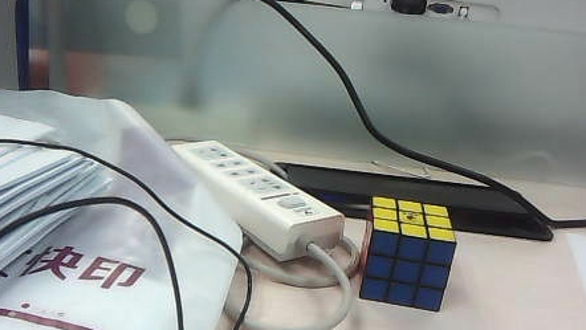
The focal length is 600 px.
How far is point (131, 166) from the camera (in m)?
0.47
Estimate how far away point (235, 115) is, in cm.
68.4
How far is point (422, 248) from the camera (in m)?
0.41
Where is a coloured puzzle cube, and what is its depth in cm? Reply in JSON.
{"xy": [412, 239], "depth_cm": 41.2}
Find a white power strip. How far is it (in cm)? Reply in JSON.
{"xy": [280, 218], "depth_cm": 45.0}
